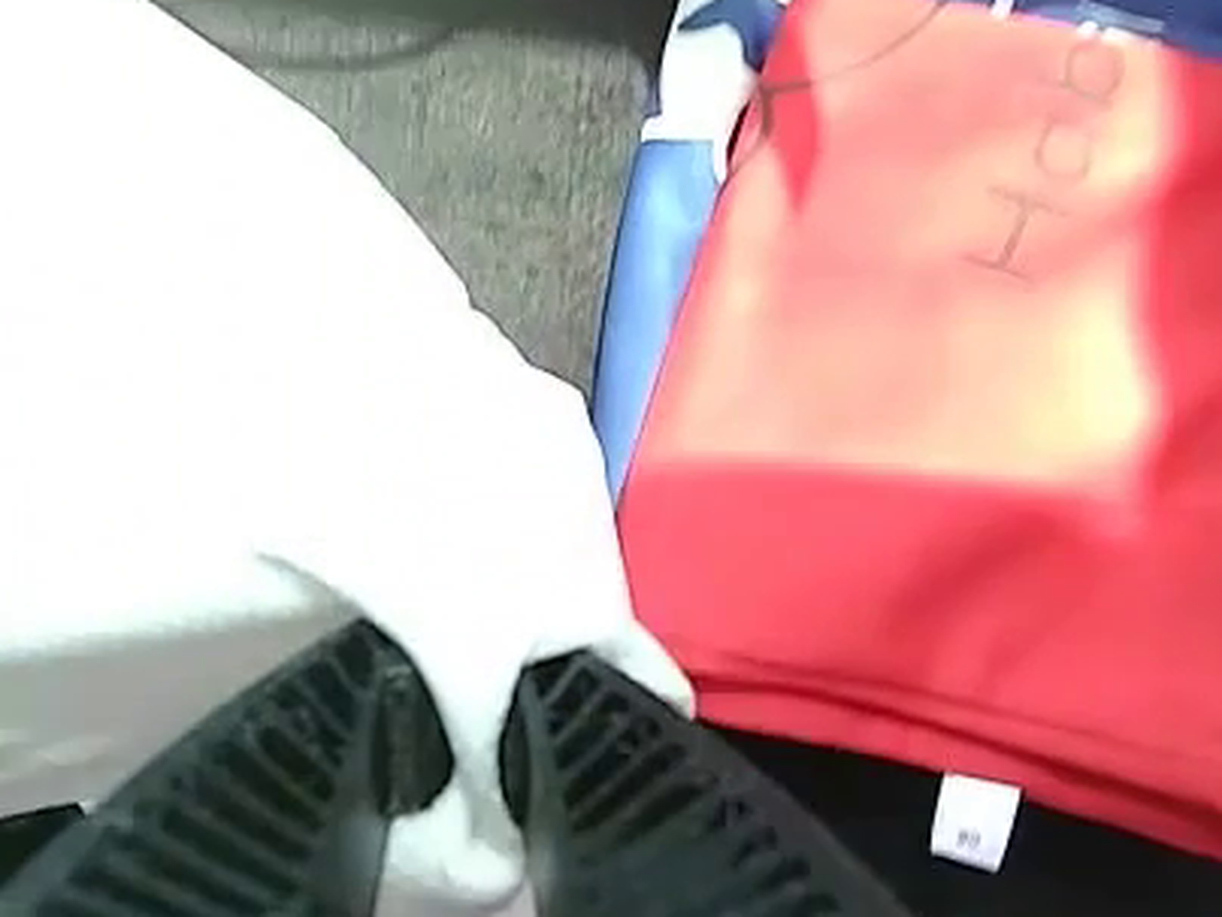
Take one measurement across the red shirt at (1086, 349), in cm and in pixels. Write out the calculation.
Actual span ≈ 14.8 cm
Edges: (972, 774), (1167, 49)
Span in pixels = √((1167 − 972)² + (774 − 49)²) = 751 px
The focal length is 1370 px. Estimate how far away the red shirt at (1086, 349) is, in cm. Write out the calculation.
Depth = focal length × actual span ÷ span in pixels = 1370 × 14.8 ÷ 751 = 27.0 cm
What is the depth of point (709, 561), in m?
0.255
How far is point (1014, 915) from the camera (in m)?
0.303
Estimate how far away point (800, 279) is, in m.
0.268
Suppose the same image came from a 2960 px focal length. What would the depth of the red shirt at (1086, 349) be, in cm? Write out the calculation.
Depth = focal length × actual span ÷ span in pixels = 2960 × 14.8 ÷ 751 = 58.3 cm
